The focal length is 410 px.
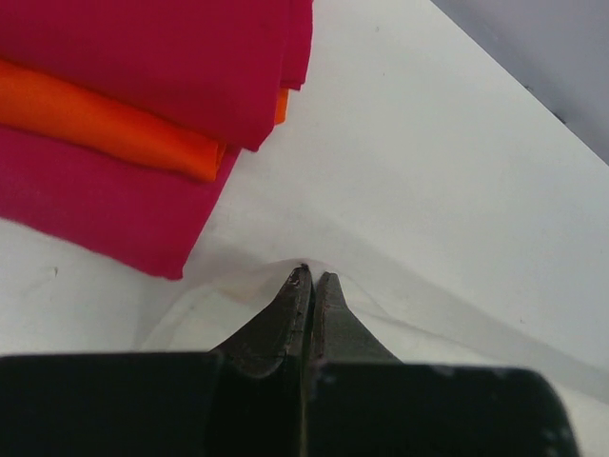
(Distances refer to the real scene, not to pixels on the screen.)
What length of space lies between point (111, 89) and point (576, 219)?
0.44 metres

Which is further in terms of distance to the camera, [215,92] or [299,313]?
[215,92]

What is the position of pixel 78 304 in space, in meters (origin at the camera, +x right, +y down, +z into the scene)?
(-0.129, 0.043, 0.242)

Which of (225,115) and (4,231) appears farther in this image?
(4,231)

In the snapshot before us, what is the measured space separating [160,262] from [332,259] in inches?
4.97

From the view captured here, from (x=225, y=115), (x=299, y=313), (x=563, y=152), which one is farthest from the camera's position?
(x=563, y=152)

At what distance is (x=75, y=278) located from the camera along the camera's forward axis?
242 mm

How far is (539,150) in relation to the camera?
39.6 centimetres

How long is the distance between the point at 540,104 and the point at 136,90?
15.00 inches

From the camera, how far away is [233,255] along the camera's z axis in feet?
0.91

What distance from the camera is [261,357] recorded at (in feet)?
0.25

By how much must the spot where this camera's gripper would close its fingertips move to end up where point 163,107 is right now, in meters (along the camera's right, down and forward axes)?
(-0.069, -0.074, 0.043)

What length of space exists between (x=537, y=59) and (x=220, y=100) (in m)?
0.33

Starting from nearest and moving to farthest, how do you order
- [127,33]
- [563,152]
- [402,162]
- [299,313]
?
1. [299,313]
2. [127,33]
3. [402,162]
4. [563,152]

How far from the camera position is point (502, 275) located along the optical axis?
37.6 cm

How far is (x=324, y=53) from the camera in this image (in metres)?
0.30

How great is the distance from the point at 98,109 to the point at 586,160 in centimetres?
46.3

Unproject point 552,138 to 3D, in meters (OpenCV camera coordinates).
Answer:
(0.253, -0.092, 0.403)

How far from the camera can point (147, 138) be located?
0.20 metres

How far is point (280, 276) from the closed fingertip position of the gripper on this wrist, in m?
0.14

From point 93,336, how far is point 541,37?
41.6 cm

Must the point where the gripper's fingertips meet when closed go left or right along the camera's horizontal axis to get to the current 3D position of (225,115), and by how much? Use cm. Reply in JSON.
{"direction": "left", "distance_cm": 4.2}

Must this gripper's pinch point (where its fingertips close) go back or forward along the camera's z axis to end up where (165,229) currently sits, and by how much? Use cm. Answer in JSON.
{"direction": "forward", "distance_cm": 7.6}

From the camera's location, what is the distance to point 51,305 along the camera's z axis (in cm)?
23.7

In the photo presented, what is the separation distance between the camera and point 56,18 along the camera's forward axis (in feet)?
0.54

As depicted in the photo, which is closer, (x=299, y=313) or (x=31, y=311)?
(x=299, y=313)

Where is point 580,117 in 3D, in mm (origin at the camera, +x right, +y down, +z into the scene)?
(291, -117, 413)
